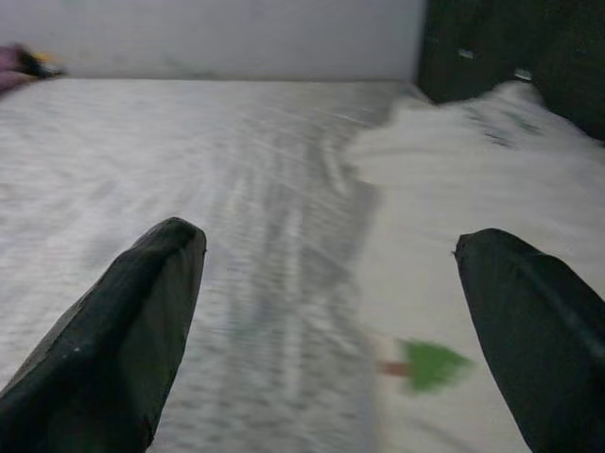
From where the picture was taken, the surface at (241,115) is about 1016 mm away.
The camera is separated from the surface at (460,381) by 242 mm.
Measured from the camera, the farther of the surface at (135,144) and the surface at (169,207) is the surface at (135,144).
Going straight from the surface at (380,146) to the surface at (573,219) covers 283 mm.
